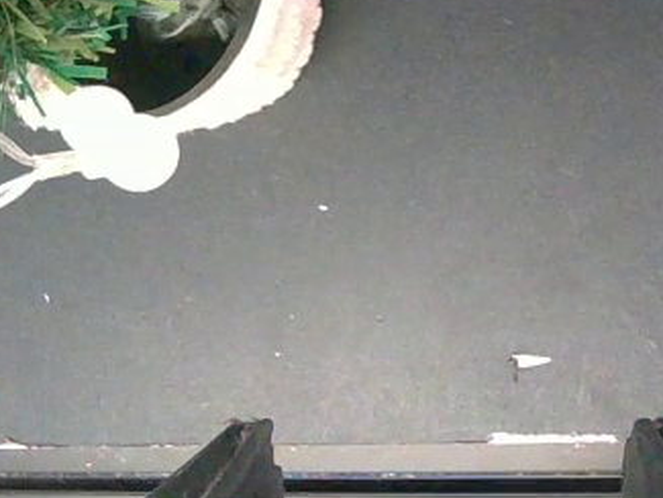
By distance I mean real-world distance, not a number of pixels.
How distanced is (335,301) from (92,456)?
0.13m

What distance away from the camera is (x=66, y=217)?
350mm

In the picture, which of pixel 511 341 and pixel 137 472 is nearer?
pixel 511 341

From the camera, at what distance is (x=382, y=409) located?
0.31 meters

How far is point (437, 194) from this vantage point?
0.966 ft

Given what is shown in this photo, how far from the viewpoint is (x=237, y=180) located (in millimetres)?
321

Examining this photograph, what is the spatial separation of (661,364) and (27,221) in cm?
26.3

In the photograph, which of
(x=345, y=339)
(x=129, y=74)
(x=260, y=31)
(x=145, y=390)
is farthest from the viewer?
(x=145, y=390)

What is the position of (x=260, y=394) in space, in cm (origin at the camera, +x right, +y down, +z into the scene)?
(-2.7, 5.7, 32.8)

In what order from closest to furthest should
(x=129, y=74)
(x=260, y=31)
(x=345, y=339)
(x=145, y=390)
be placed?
(x=260, y=31)
(x=129, y=74)
(x=345, y=339)
(x=145, y=390)

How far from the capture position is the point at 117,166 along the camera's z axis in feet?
0.53

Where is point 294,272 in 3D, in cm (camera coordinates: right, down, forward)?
(-1.3, 0.9, 31.7)

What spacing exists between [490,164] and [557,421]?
0.317 feet

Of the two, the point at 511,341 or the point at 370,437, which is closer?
the point at 511,341

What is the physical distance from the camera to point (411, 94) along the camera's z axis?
294 millimetres

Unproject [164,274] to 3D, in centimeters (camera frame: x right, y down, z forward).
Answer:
(-6.7, 1.0, 33.7)

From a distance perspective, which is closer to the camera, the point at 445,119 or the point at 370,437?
the point at 445,119

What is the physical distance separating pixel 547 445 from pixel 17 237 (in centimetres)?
23.6

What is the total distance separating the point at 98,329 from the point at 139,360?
22mm

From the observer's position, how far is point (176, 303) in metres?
0.34

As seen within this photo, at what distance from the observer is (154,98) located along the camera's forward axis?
272 mm

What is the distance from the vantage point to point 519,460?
29.8 centimetres
